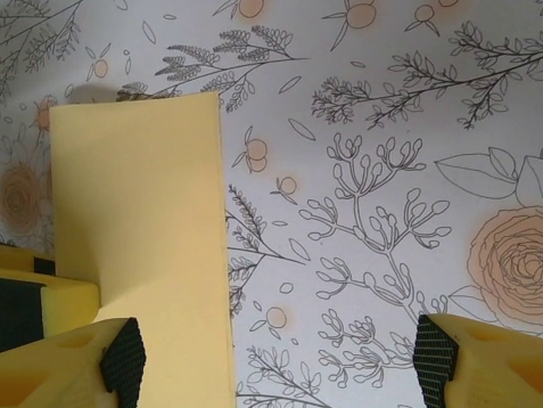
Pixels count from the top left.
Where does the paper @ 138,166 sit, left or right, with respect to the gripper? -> left
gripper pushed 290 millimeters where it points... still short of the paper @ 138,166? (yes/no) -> No
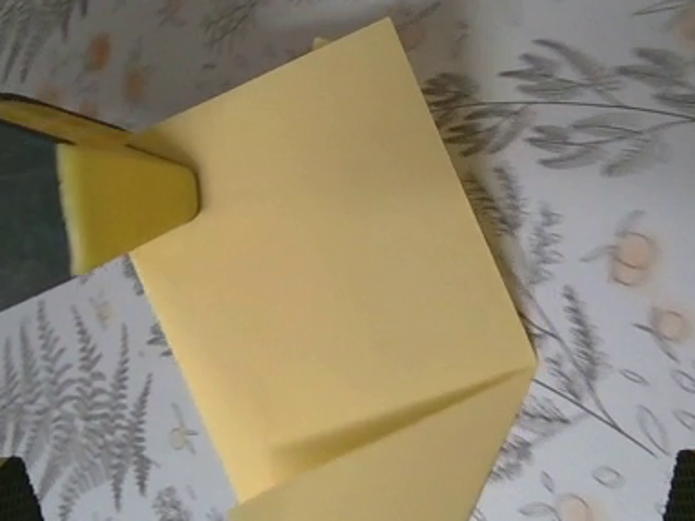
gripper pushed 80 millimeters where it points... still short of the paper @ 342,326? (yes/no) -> Yes
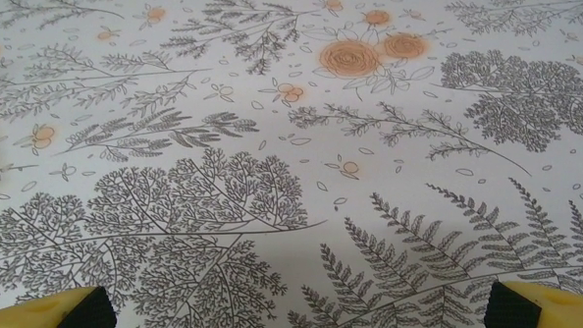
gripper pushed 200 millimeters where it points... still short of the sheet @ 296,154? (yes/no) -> No
